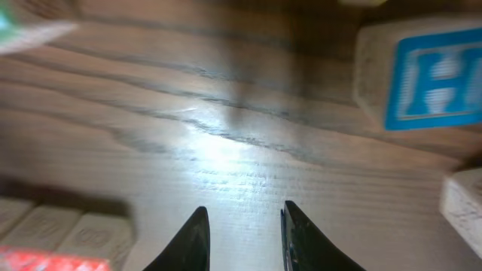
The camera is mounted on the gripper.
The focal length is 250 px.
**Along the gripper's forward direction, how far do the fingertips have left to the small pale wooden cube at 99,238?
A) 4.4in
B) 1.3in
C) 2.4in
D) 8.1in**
B)

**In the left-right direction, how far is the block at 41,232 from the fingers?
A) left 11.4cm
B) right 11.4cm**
A)

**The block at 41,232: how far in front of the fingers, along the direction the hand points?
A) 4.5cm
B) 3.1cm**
B)

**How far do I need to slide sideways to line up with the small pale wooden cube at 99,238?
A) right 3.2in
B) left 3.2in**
B)

